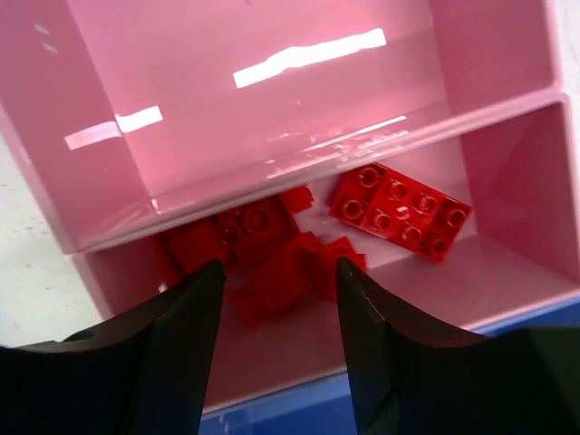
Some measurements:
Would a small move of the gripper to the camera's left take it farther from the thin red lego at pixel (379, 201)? yes
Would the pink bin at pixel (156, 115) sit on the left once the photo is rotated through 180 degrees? no
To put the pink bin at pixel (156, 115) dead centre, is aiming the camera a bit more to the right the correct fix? no
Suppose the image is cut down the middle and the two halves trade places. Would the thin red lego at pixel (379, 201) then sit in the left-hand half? yes
